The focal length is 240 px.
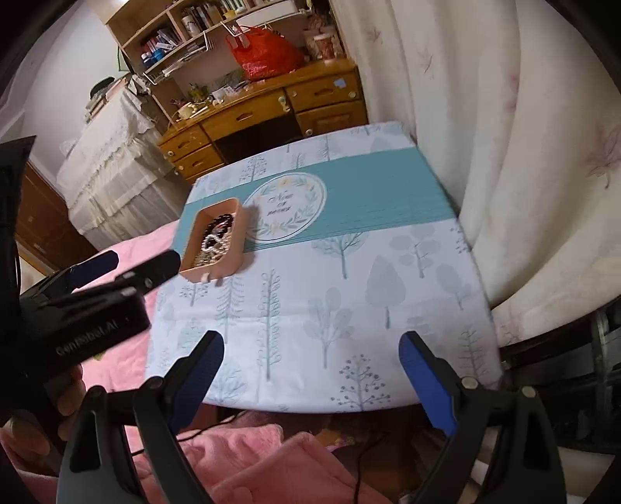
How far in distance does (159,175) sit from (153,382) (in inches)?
62.38

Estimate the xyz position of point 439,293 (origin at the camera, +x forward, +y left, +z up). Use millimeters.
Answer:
(310, -186, -38)

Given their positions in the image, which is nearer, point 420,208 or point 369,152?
point 420,208

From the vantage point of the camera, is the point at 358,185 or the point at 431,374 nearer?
the point at 431,374

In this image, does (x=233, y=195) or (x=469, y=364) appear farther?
(x=233, y=195)

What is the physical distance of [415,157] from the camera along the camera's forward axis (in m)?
0.452

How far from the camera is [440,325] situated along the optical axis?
0.945ft

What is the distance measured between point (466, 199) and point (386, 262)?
0.170m

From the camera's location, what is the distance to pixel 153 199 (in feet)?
4.293

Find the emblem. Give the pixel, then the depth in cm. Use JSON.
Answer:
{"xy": [287, 209], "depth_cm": 48.1}

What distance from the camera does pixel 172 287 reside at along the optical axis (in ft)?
1.590

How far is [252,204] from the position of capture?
0.530 m

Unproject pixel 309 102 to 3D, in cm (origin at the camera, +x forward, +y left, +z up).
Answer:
(93.0, 0.8, 77.7)

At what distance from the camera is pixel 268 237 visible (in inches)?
18.17

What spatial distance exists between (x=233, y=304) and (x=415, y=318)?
30.5cm

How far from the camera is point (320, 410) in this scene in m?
0.282

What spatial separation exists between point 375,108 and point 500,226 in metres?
0.698

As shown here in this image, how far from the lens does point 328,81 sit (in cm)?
82.6
